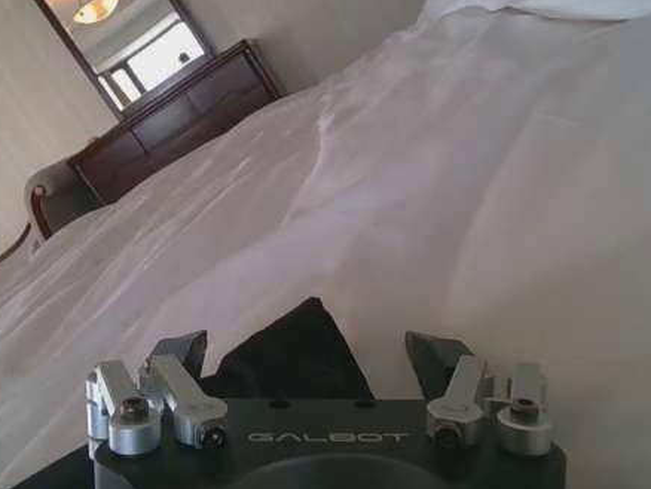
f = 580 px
### Are the camera and point x=569, y=289 separated by more than 400 millimetres? Write 1 for yes and 0 for no.
0

### Now determine: point x=555, y=265 or point x=156, y=28, which is farther from the camera?
Point x=156, y=28

### Which is nearest the camera out of point x=501, y=66 and point x=179, y=454?
Point x=179, y=454

### What distance separates point x=332, y=113 from the camera?
707 millimetres

### Guess how far point x=537, y=205 is from the lens.
221 millimetres

